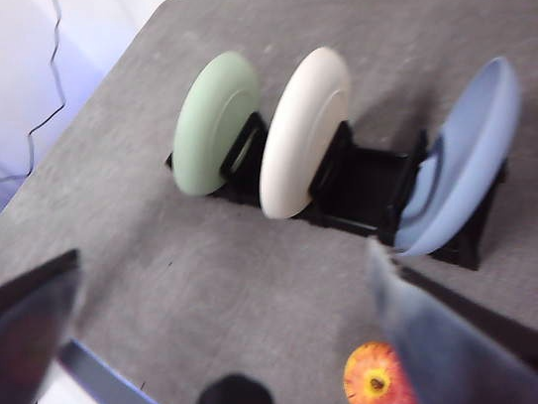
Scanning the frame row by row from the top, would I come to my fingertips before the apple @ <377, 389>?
yes

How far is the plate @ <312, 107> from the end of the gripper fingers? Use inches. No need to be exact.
13 in

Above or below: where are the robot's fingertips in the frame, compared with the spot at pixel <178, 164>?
below

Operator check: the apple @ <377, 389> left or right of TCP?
right

